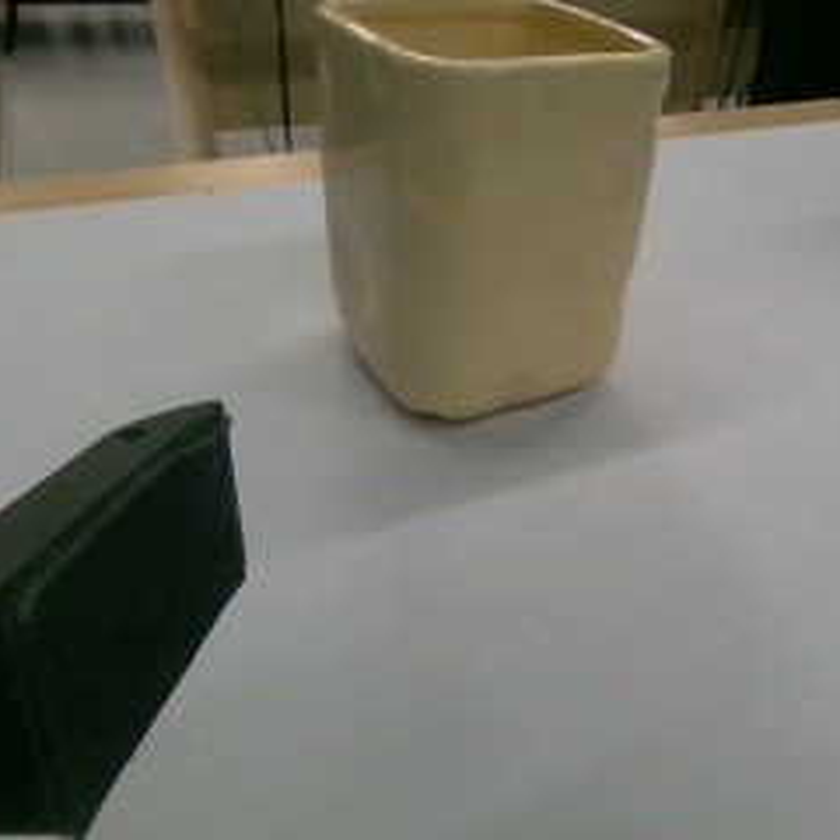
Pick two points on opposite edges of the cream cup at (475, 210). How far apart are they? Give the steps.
Physical size ≈ 10.0 cm
Edge pixels: (327, 210), (645, 210)
Apparent size = 645 - 327 = 318 px
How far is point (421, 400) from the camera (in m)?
0.237
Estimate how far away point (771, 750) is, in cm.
16.9
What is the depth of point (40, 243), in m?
0.327
